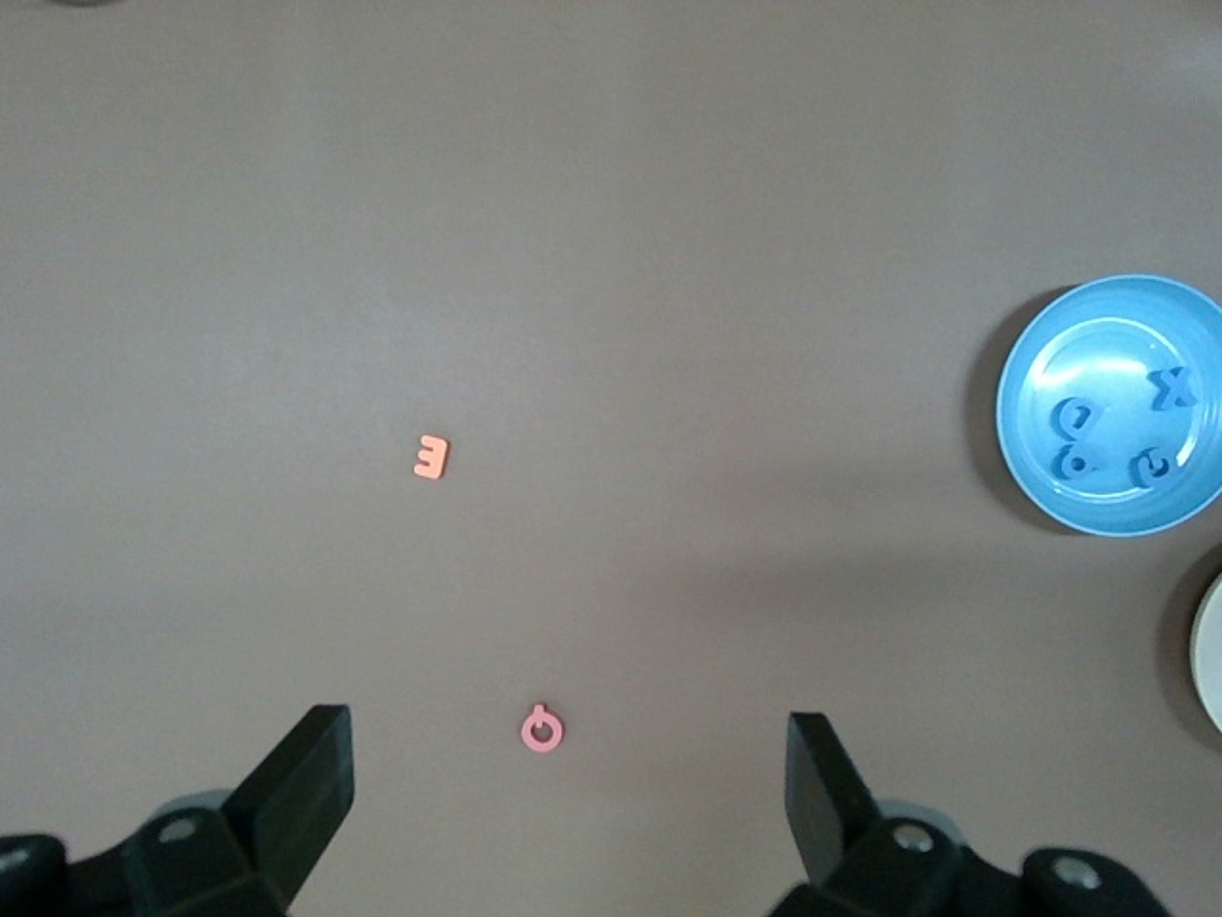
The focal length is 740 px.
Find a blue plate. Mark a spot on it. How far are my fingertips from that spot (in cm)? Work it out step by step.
Where the fingertips would meet: at (570, 746), depth ≈ 16.4 cm
Blue plate: at (1110, 392), depth ≈ 57.3 cm
Forward = object depth − fingertip depth = 57.3 − 16.4 = 40.9 cm
Right of the fingertips ≈ 39.6 cm
Down from the fingertips ≈ -12.0 cm
Distance = √(forward² + right² + down²) = √(40.9² + 39.6² + (-12.0)²) = 58.2 cm
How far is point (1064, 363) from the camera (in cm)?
57.1
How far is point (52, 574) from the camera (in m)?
0.596
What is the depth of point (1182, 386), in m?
0.568
